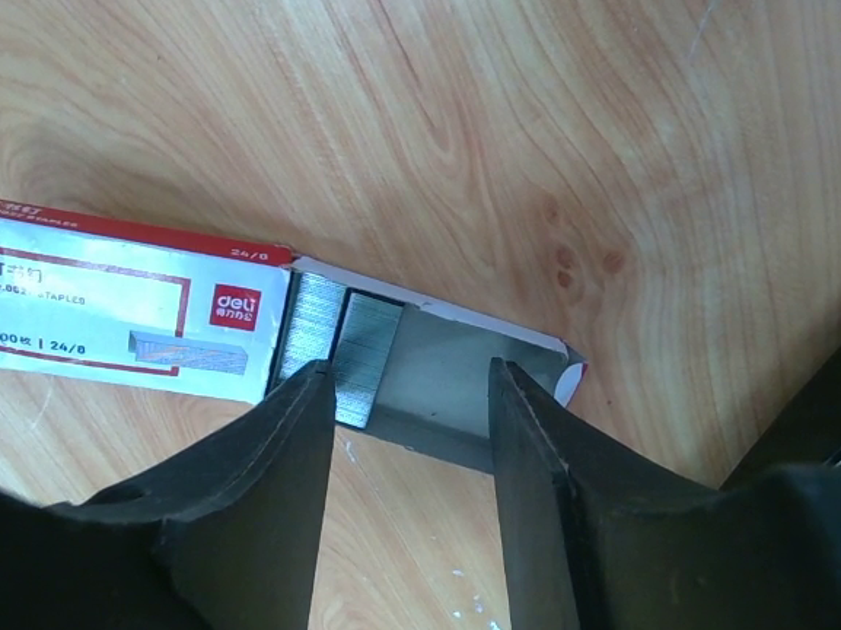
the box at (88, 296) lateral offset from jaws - Left by 2.5 inches
